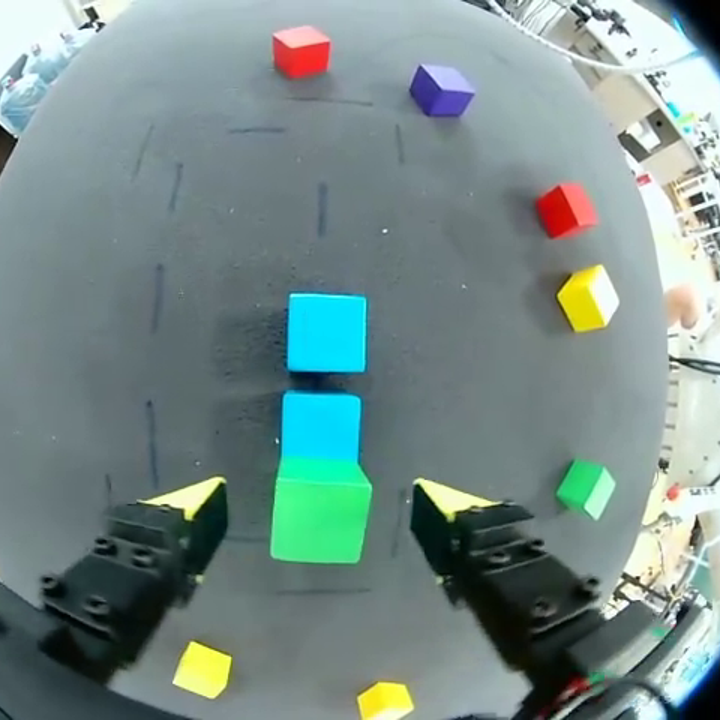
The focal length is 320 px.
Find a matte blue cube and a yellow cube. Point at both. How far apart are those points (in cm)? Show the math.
Matte blue cube: pixel (326, 323), depth ≈ 12.1 cm
Yellow cube: pixel (585, 288), depth ≈ 13.5 cm
Offset across the image ≈ 16.0 cm
Depth offset = 13.5 - 12.1 = 1.4 cm
Straight-line distance = √(offset across the image² + depth offset²) = √(16.0² + 1.4²) = 16.1 cm
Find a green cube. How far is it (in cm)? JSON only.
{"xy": [323, 495], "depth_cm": 9.2}
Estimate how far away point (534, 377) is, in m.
0.159
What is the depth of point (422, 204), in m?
0.156
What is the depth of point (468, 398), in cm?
15.5
